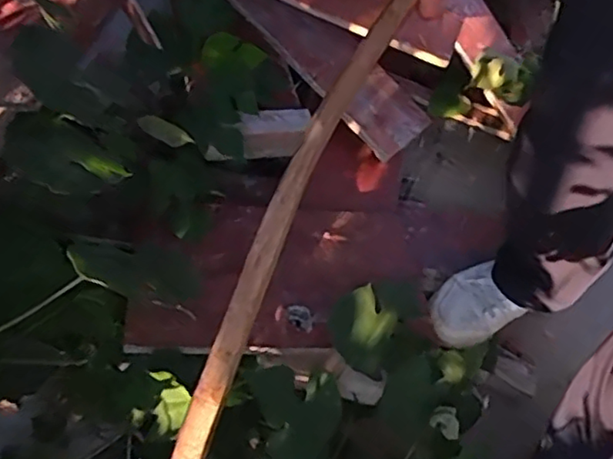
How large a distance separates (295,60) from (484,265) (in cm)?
50.9

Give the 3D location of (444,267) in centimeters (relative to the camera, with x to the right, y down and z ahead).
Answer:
(23.4, 6.4, 103.7)

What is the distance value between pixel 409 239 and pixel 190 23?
53.8cm

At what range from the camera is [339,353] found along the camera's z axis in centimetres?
81.7

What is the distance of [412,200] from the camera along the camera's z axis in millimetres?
1184

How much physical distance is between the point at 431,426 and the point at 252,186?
1.785ft

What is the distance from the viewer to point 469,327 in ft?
3.128

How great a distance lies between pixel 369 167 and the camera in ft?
3.669

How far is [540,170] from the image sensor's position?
2.174 feet

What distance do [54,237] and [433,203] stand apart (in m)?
0.663

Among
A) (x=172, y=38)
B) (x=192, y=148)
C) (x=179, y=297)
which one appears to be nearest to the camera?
(x=179, y=297)

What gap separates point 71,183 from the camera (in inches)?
24.44

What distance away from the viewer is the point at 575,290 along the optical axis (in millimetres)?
843

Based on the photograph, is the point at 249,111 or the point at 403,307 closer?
the point at 403,307

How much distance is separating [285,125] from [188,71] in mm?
194

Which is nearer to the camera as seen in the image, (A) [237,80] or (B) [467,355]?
(B) [467,355]

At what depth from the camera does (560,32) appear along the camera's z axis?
0.563 metres

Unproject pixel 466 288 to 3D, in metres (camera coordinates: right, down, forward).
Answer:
(0.255, 0.095, 0.979)

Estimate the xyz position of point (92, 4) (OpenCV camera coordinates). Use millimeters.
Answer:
(-359, -379, 1036)

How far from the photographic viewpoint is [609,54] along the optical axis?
0.522m

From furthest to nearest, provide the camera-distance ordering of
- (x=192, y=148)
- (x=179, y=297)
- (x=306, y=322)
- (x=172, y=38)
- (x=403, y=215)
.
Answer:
(x=403, y=215), (x=172, y=38), (x=192, y=148), (x=306, y=322), (x=179, y=297)

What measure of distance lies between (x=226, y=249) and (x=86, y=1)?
0.492 m

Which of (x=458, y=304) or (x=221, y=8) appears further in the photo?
(x=221, y=8)
